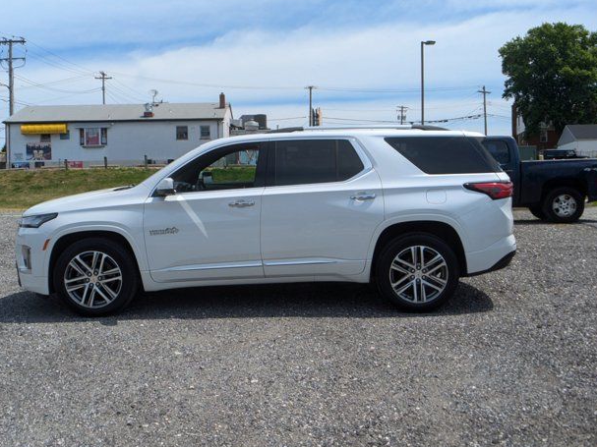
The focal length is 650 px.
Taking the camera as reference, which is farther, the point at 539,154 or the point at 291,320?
the point at 539,154

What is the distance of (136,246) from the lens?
244 inches

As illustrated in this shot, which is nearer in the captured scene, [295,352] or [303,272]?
[295,352]

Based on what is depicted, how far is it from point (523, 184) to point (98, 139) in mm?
46951

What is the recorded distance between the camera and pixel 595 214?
52.7 feet

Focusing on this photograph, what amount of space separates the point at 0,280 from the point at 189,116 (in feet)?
159

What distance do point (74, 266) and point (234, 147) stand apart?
1929 millimetres

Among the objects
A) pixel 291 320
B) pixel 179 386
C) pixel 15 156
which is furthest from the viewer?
pixel 15 156

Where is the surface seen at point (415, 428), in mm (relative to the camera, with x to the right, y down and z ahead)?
(687, 1206, 3829)

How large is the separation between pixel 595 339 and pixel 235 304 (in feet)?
11.0

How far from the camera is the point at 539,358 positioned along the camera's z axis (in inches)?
193

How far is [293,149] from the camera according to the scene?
6441 mm

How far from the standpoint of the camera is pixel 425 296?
620 cm

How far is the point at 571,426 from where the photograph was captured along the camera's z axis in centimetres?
381

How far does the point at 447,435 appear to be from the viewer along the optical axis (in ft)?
12.3

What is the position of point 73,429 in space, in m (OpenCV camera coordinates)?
(-1.34, 1.23, 3.88)

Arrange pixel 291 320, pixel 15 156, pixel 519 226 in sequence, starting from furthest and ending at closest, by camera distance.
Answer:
1. pixel 15 156
2. pixel 519 226
3. pixel 291 320

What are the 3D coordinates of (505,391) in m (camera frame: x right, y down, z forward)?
(1.36, 1.11, 4.30)

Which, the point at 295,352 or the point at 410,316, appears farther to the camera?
the point at 410,316

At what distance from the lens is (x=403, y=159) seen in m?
6.36

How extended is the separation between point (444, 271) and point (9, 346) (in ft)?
12.8

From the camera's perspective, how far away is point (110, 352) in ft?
17.0

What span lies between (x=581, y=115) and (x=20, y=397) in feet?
242
